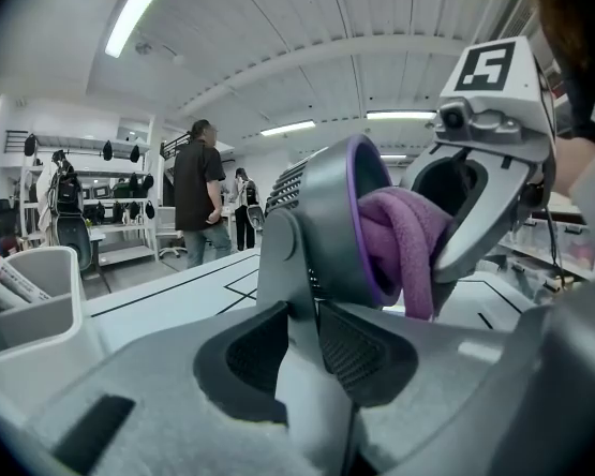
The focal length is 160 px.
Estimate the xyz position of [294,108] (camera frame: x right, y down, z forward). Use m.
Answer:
(-0.086, -2.616, 2.690)

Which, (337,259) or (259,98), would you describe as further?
(259,98)

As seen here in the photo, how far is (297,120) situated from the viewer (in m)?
3.181

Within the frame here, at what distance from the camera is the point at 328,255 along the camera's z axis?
9.0 cm

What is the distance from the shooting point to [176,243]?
2.755m

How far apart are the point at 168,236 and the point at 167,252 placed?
565 mm

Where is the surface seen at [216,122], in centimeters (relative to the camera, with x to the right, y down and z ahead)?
(-195.2, -265.6, 301.9)

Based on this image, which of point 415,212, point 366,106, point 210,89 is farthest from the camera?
point 366,106

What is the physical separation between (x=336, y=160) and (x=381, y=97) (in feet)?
11.297

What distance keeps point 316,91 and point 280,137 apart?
6.922 ft

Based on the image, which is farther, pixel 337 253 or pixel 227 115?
pixel 227 115

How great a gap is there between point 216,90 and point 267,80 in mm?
864

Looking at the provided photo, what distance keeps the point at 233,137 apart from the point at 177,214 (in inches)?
154.42

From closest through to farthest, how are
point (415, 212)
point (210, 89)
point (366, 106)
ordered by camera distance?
point (415, 212) < point (210, 89) < point (366, 106)

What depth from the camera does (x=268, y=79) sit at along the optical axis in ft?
5.998

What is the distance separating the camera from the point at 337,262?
0.088 metres

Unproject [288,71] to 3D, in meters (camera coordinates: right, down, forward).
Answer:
(-0.151, -2.416, 1.649)

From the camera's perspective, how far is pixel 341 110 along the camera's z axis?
105.55 inches

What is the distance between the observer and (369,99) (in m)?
2.166

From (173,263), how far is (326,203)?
9.745 ft

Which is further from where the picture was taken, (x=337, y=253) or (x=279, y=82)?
(x=279, y=82)

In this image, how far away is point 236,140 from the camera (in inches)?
158.28

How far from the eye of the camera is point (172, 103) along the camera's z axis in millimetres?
2015
